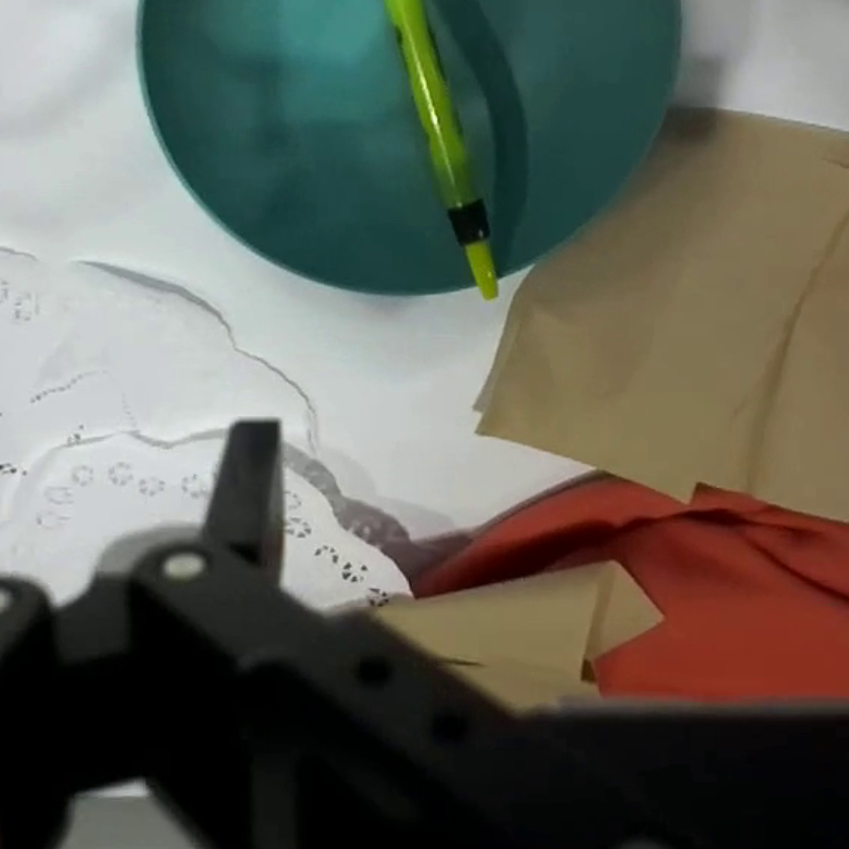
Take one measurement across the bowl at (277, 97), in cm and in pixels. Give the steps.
True size ≈ 16.9 cm
Opposite edges: (139, 46), (677, 46)
Apparent size = 677 − 139 = 538 px
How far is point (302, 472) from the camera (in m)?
0.53
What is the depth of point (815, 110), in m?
0.43
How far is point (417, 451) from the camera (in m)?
0.52
